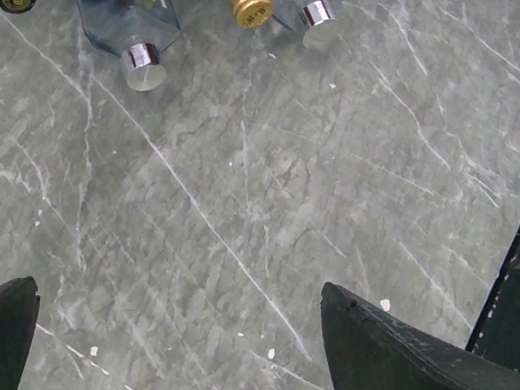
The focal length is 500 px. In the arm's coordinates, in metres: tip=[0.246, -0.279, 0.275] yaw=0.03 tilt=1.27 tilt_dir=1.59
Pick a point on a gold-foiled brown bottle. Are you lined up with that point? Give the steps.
Gold-foiled brown bottle: pixel (254, 6)
Spot straight below the gripper: (181, 380)
Offset right in the image ≈ 0.046 m
Offset up in the image ≈ 0.230 m
Image right, in the arm's axes = (cos(yaw), sin(yaw)) = (cos(0.03), sin(0.03)) = (1.000, 0.030)
Image up, in the arm's axes = (-sin(yaw), cos(yaw)) = (-0.030, 1.000)
Move = offset right * image right + offset up * image up = 0.046 * (1.000, 0.030) + 0.230 * (-0.030, 1.000) = (0.039, 0.231) m
Target = tip + move = (0.246, -0.279) + (0.039, 0.231) = (0.285, -0.048) m
Length of the move = sqrt(0.039^2 + 0.231^2) = 0.234 m
Lined up (within 0.02 m)? 0.234 >= 0.02, so no
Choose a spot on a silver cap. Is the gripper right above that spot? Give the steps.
Silver cap: pixel (143, 66)
Spot straight below the gripper: (181, 380)
Offset right in the image ≈ -0.034 m
Offset up in the image ≈ 0.226 m
Image right, in the arm's axes = (cos(yaw), sin(yaw)) = (cos(0.03), sin(0.03)) = (1.000, 0.030)
Image up, in the arm's axes = (-sin(yaw), cos(yaw)) = (-0.030, 1.000)
Move = offset right * image right + offset up * image up = -0.034 * (1.000, 0.030) + 0.226 * (-0.030, 1.000) = (-0.041, 0.225) m
Target = tip + move = (0.246, -0.279) + (-0.041, 0.225) = (0.205, -0.054) m
Length of the move = sqrt((-0.041)^2 + 0.225^2) = 0.229 m
Lined up (within 0.02 m)? 0.229 >= 0.02, so no
